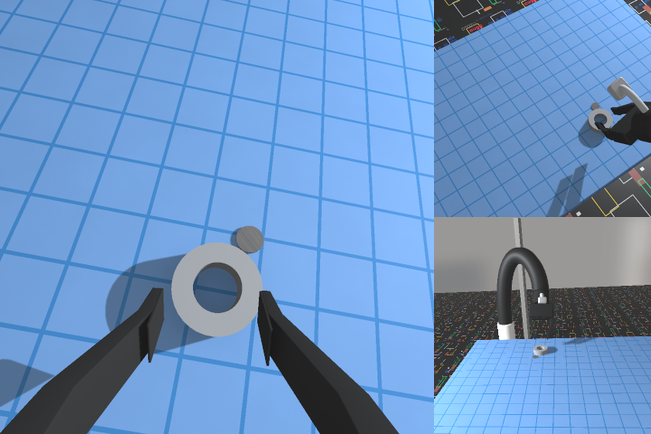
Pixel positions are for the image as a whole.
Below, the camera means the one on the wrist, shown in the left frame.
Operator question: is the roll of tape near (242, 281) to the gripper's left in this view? No.
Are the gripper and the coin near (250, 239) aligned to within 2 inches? Yes.
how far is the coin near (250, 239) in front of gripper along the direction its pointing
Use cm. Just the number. 7.4
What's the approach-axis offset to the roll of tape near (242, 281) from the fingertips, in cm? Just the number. 4.0
